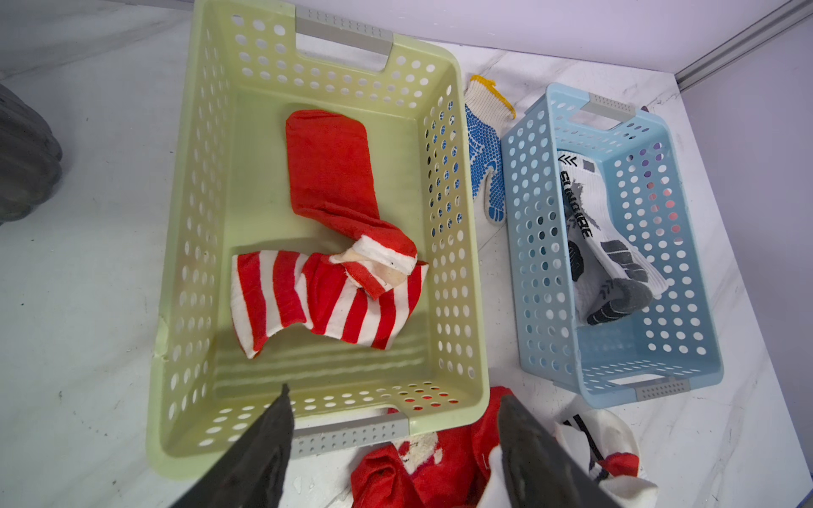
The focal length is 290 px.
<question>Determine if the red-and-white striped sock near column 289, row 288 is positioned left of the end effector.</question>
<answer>yes</answer>
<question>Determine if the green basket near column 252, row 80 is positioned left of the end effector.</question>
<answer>yes</answer>
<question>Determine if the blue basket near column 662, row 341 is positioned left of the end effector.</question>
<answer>no</answer>
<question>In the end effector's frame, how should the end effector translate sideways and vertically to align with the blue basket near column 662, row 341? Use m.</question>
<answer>right by 0.328 meters and down by 0.168 meters</answer>
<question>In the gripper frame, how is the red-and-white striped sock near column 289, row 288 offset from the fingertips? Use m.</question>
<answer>left by 0.083 meters, down by 0.033 meters and forward by 0.117 meters</answer>
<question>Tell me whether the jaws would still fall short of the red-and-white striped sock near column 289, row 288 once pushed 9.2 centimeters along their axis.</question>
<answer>yes</answer>
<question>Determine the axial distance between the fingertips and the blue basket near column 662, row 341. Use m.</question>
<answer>0.207 meters</answer>
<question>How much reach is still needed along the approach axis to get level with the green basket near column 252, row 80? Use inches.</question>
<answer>9.6 inches</answer>
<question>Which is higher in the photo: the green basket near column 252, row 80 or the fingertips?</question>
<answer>the green basket near column 252, row 80</answer>
